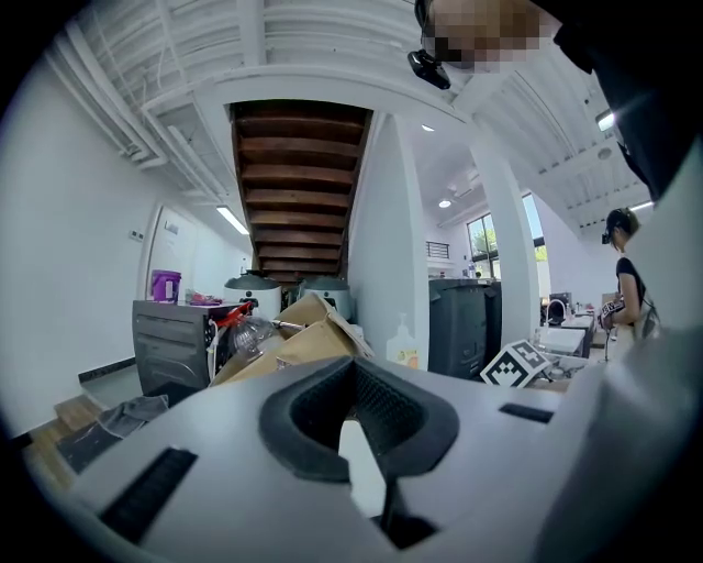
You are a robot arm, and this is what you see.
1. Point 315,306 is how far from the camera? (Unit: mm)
910 millimetres
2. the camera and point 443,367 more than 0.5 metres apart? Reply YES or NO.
YES
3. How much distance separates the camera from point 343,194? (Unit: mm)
1747 millimetres
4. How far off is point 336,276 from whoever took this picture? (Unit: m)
2.597 metres
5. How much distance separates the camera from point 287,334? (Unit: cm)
83.0 centimetres
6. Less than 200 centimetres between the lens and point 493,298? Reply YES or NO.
YES
